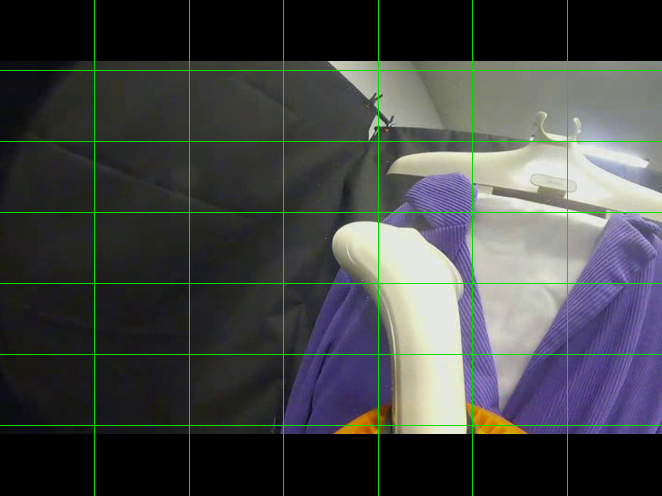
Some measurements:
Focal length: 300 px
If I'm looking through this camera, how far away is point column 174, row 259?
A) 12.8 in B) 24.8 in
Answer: B) 24.8 in
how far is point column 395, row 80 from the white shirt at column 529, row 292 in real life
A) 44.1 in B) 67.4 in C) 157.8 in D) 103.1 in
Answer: D) 103.1 in
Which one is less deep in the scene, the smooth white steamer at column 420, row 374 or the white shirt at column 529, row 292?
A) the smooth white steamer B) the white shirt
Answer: A) the smooth white steamer
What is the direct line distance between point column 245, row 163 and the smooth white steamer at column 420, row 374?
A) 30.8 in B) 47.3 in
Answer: A) 30.8 in
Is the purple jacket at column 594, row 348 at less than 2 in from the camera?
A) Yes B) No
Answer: B) No
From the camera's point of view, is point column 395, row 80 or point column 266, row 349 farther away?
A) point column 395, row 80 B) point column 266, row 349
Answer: A) point column 395, row 80
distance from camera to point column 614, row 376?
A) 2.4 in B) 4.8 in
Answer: B) 4.8 in
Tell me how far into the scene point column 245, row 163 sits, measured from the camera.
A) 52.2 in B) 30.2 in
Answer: B) 30.2 in
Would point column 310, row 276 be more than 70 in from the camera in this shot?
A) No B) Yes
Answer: A) No
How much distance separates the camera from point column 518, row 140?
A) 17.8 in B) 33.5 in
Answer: B) 33.5 in
